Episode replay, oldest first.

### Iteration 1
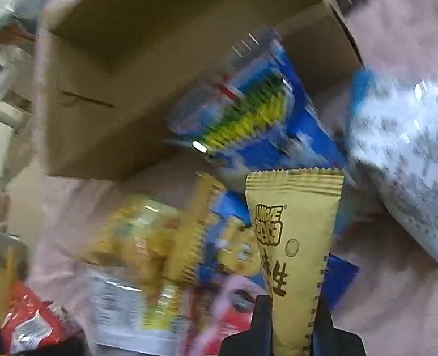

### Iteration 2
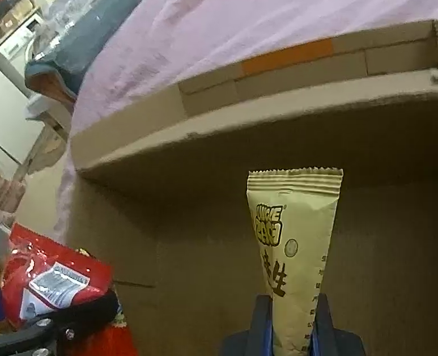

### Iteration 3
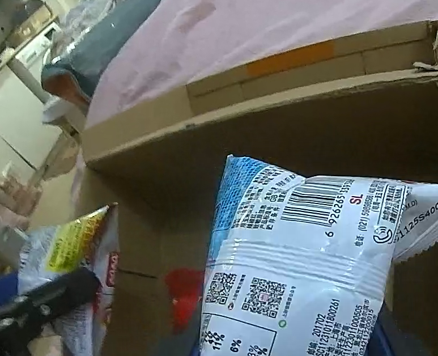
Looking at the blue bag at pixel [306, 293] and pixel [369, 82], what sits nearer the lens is the blue bag at pixel [306, 293].
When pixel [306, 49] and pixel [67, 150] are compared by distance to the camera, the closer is pixel [306, 49].
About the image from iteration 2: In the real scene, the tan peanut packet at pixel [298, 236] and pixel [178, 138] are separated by 128mm, point to point.
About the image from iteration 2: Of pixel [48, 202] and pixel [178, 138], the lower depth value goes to pixel [178, 138].
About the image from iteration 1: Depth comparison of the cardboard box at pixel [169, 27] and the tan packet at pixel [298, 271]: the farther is the cardboard box.
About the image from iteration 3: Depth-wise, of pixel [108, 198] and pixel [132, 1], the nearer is pixel [108, 198].
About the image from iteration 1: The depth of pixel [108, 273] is 283mm.
